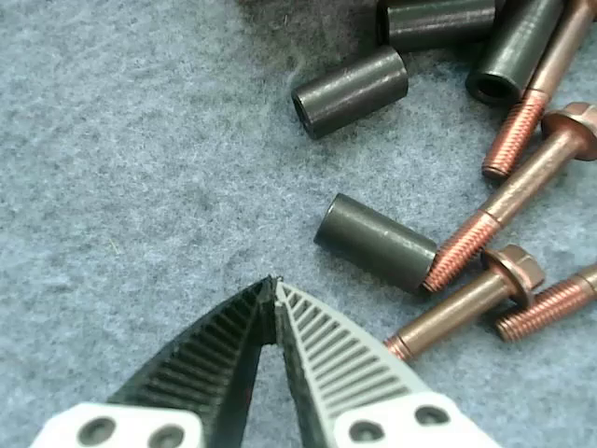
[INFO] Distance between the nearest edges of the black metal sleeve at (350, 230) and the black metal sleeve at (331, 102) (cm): 2.0 cm
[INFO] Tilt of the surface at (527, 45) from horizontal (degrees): 11°
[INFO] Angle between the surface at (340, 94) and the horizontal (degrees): 8°
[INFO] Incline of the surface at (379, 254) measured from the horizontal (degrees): 22°
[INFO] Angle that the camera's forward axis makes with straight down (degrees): 7°
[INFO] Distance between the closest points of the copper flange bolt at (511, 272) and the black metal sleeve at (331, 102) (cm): 5.4 cm
